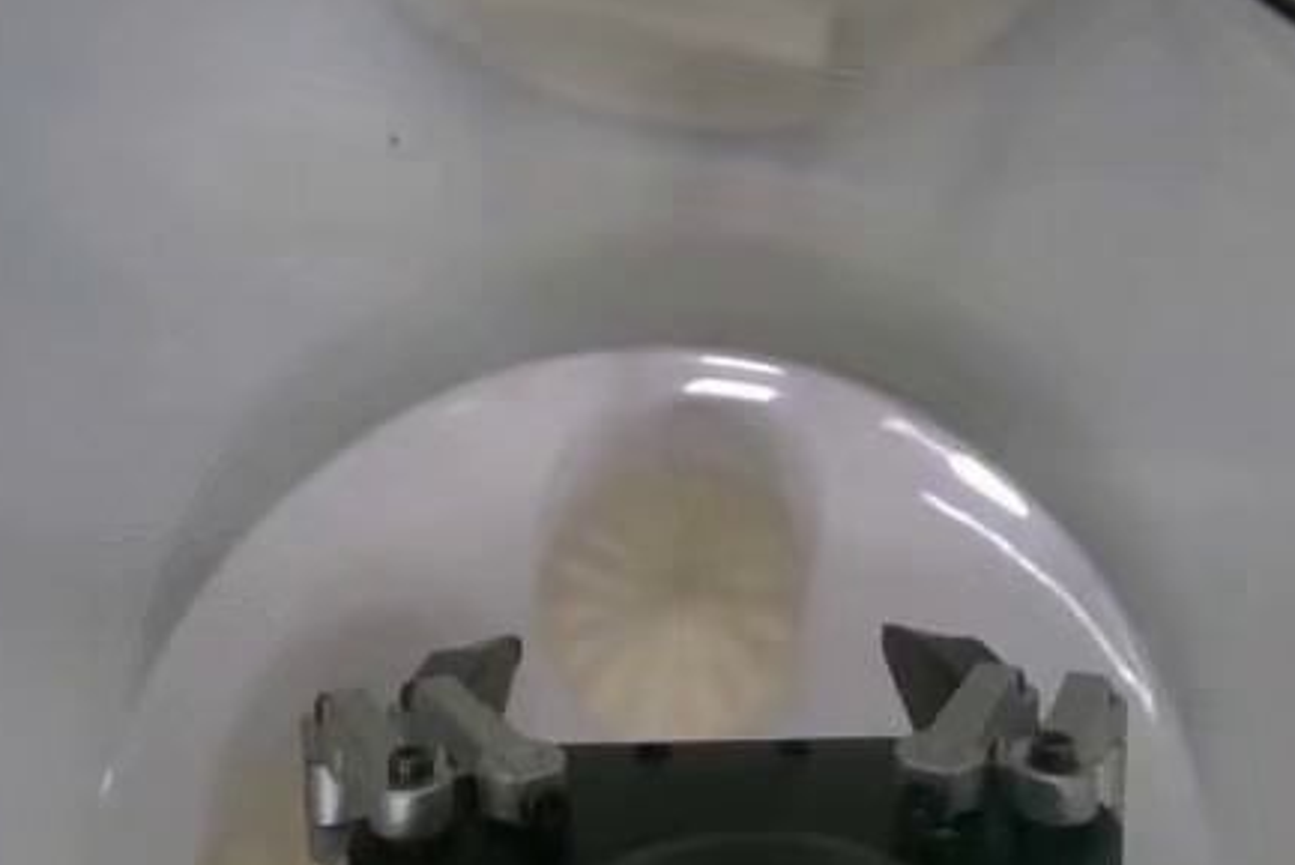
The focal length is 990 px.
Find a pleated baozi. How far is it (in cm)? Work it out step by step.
Location: (674, 576)
Opposite edges: (539, 571), (806, 571)
Span in the image = 806 - 539 = 267 px
Real span: about 8.1 cm
Depth = focal length * real span / span in the image = 990 * 8.1 / 267 = 30.0 cm
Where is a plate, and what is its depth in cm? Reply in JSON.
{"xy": [318, 534], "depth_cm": 28.2}
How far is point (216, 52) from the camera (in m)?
0.322
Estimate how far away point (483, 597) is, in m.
0.296
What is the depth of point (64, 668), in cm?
28.9
